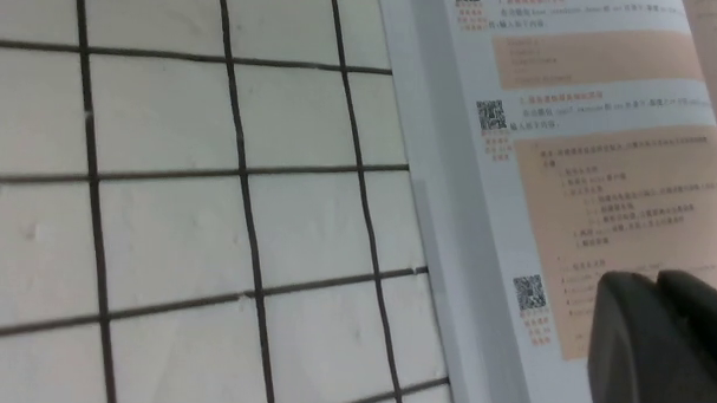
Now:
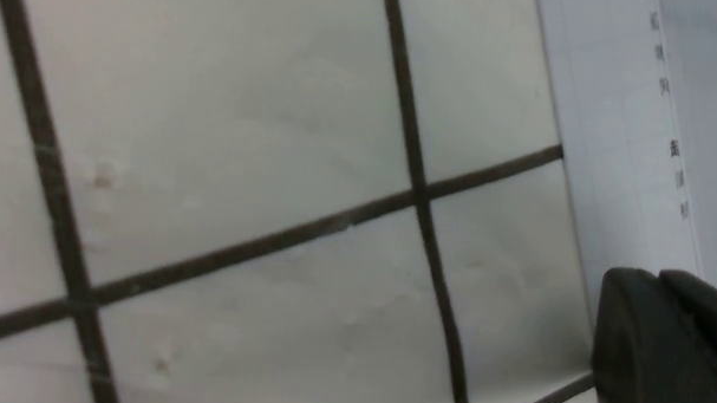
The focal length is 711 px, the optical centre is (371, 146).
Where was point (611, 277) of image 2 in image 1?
on the gripper
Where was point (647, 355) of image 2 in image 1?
on the gripper
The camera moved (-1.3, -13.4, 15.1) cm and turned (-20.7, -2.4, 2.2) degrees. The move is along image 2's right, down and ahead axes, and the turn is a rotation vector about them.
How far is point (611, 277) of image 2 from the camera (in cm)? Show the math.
Same point in image 1: it moves with the camera, so can't triangulate
Depth ≈ 11.0 cm
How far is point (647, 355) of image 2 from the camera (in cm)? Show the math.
Same point in image 1: it moves with the camera, so can't triangulate
Depth ≈ 8.5 cm
